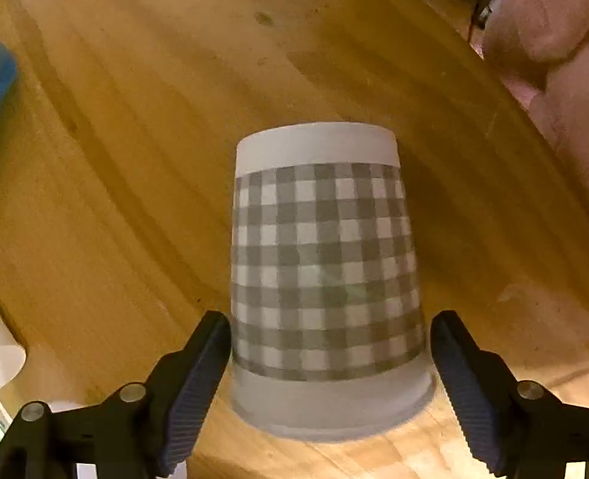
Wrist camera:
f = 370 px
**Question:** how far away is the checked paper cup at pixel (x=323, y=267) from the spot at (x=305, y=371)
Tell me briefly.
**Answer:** About 26 millimeters.

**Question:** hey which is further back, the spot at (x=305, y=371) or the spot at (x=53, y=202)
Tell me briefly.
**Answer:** the spot at (x=53, y=202)

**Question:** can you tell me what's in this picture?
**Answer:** a grey and white gingham-patterned cup sits on a wooden surface between two black gripper fingers, with part of a person's hand at the top right.

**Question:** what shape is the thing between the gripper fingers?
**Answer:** it's a tapered cylinder, a bit narrower at the far end.

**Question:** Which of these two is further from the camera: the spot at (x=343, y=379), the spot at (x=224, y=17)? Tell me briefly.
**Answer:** The spot at (x=224, y=17), by depth.

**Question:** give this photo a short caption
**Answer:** gripper reaching for a checked cup

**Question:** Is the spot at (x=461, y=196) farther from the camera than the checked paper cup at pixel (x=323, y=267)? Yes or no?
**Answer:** yes

